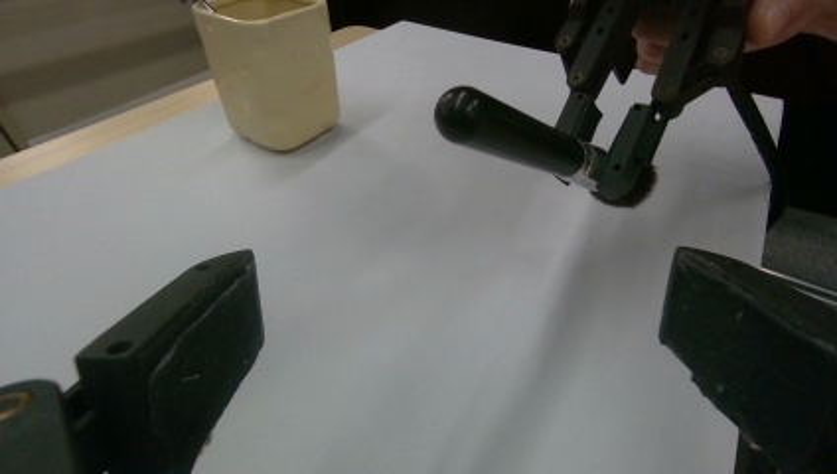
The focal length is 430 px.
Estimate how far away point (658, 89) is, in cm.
18.1
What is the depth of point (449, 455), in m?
0.19
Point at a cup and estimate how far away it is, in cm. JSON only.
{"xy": [265, 40], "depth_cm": 30.4}
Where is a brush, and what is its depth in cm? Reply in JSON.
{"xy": [480, 123], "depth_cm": 11.9}
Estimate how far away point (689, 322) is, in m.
0.09
